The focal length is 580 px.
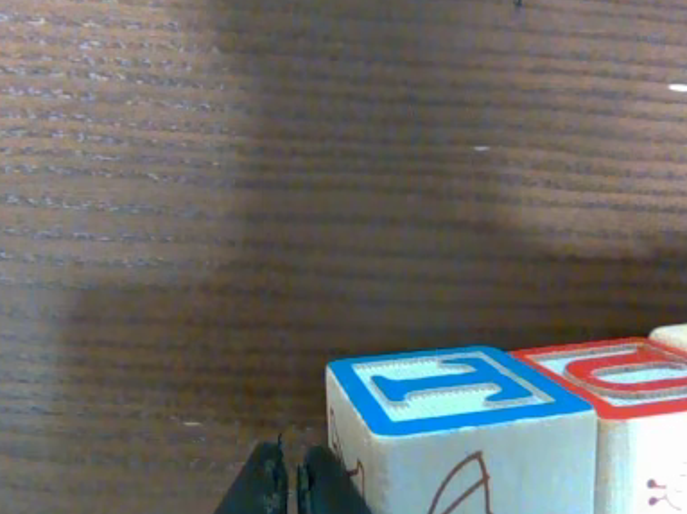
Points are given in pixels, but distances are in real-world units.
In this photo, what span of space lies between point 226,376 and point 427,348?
38mm

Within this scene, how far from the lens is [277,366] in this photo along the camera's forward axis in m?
0.105

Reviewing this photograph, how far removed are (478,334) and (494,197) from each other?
0.086ft

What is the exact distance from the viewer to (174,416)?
102 millimetres

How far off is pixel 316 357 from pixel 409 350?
18 millimetres

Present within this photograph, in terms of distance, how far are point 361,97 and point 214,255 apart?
0.040 meters

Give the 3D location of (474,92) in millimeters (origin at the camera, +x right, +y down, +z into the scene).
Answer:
(25, -32, 115)

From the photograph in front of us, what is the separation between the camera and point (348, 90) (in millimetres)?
111

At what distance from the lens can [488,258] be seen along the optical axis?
11.4 centimetres

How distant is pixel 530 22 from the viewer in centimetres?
11.8

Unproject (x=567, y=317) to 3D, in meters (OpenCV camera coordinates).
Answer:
(0.043, 0.012, 0.116)

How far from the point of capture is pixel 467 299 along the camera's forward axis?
0.112 m

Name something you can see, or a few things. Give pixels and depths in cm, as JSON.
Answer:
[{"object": "red-edged block", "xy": [668, 430], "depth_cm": 7.9}, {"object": "blue-edged block", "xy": [463, 466], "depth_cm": 7.5}]

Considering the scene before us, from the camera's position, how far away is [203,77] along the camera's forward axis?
0.347ft

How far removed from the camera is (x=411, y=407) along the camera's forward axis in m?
0.081
